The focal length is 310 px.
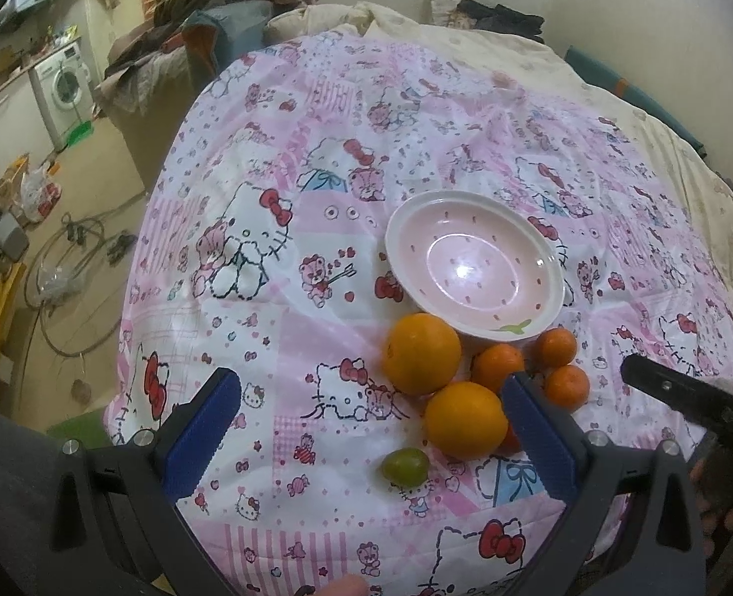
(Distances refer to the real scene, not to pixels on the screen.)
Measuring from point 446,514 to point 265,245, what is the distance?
0.883 feet

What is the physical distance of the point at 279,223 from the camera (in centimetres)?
28.8

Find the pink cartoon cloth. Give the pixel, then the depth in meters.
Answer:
(277, 313), 0.240 meters

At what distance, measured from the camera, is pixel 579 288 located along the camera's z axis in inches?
12.29

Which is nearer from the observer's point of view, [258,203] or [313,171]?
[258,203]

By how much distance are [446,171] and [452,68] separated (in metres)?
0.524

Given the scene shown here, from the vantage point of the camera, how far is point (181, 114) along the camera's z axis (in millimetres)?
558

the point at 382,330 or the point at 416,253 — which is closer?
the point at 382,330

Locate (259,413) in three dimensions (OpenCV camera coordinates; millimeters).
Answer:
(-75, 82, 199)

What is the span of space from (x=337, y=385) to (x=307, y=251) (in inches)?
5.10

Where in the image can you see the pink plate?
(460, 269)

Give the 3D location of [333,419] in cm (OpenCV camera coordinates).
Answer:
(-2.4, 8.7, 20.9)

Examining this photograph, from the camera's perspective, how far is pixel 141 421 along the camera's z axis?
0.203 m

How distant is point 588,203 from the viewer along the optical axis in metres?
0.377

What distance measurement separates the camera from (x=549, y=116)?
0.532m

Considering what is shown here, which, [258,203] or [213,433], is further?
[258,203]

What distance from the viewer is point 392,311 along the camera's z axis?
0.883ft

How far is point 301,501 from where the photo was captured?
0.171 metres

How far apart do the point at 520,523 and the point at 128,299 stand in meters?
0.428
